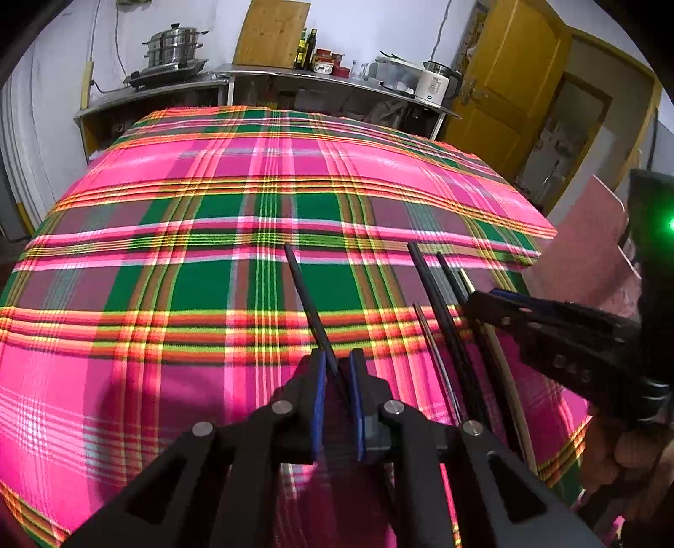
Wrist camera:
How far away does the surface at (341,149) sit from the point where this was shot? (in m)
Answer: 0.28 meters.
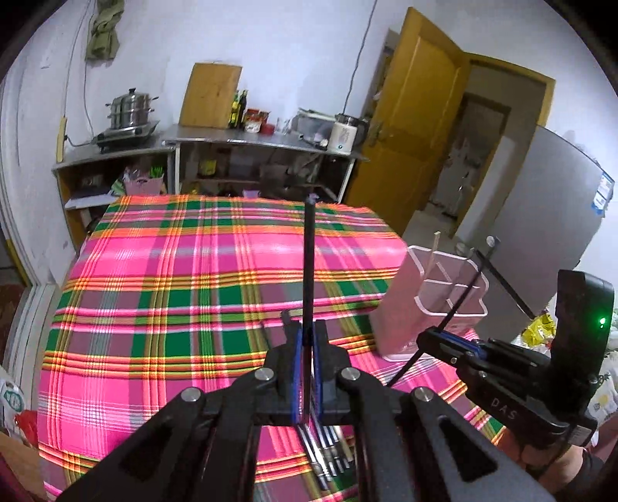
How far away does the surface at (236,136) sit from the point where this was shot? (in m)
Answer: 1.10 meters.
